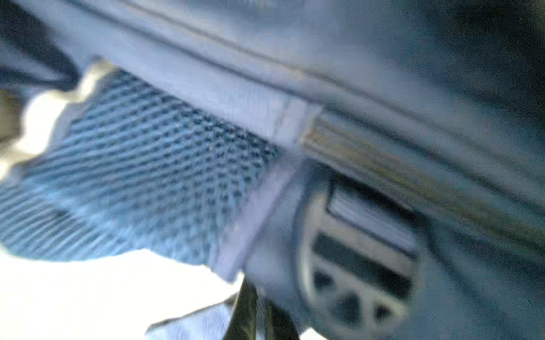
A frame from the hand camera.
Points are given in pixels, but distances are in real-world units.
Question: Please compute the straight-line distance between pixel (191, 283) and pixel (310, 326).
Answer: 7.5cm

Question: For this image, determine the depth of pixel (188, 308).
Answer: 11.2cm

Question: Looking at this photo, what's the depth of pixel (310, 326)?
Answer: 6.3cm

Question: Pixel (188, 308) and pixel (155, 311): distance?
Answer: 2.1cm

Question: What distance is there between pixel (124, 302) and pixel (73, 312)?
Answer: 3.6cm

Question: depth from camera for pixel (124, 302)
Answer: 11.6cm

